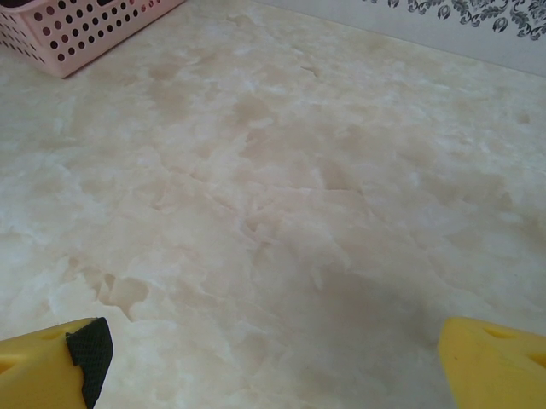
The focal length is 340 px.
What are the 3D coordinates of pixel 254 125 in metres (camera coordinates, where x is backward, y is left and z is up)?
(-0.343, 0.019, 0.084)

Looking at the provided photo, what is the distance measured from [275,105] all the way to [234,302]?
21.7cm

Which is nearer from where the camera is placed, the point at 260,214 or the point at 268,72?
the point at 260,214

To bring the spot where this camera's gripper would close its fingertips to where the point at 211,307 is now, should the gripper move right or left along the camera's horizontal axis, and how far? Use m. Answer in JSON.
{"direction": "left", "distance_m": 0.045}

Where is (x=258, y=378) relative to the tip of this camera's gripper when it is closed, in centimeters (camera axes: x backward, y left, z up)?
(-11.8, 1.0, -7.3)

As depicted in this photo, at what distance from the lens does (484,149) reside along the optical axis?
1.029 feet

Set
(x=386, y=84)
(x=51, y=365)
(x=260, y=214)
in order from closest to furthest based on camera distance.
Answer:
(x=51, y=365) < (x=260, y=214) < (x=386, y=84)

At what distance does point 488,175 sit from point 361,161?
11.2 centimetres

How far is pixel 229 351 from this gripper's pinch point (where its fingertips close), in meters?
0.14

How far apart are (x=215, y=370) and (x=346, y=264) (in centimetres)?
11.8

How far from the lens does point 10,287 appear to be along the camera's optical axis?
9.94 inches

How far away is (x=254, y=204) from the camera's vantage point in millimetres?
288

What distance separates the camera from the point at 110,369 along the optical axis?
0.714ft

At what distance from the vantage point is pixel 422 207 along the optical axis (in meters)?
0.28

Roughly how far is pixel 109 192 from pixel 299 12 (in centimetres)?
36.1

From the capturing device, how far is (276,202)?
0.29 m

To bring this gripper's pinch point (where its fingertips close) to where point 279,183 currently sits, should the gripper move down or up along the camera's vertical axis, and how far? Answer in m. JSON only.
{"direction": "up", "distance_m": 0.057}

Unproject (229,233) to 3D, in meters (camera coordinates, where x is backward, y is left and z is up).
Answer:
(-0.272, 0.036, -0.021)

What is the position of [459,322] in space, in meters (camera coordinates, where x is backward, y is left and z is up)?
(-0.086, -0.048, -0.029)

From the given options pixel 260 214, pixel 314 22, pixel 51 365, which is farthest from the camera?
pixel 314 22

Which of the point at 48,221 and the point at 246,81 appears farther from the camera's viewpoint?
the point at 246,81

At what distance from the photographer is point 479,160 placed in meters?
0.31

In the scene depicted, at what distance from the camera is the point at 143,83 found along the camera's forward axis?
392 mm

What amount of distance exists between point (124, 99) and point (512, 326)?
0.41 m

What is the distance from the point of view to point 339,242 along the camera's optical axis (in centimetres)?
26.5

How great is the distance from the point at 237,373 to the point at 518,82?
41.2 centimetres

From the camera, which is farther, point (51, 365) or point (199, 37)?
point (199, 37)
